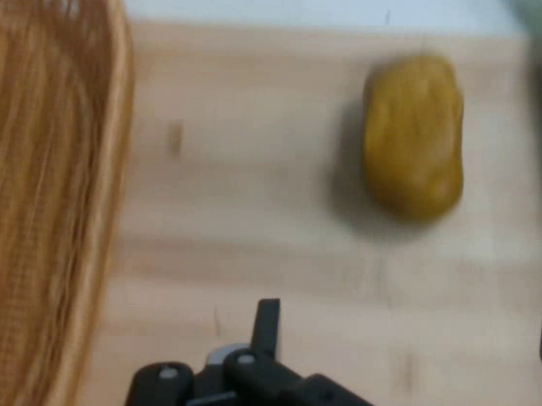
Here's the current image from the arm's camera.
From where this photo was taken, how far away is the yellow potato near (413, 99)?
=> 31 cm
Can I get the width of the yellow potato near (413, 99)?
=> 5 cm
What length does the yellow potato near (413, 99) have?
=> 9 cm
